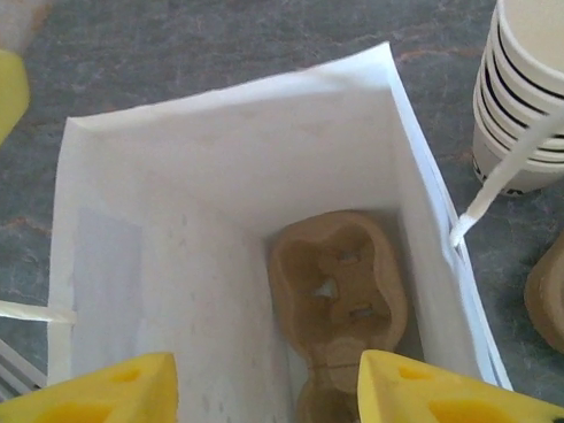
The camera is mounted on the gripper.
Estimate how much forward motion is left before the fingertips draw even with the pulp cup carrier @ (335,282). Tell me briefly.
About 9.1 in.
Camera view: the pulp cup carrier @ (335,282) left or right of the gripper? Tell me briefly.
Going by the photo, right.
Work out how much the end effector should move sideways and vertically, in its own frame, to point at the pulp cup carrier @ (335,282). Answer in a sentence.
It's 2.2 in to the right and 5.7 in down in the gripper's frame.
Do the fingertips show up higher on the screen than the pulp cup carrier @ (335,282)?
No.
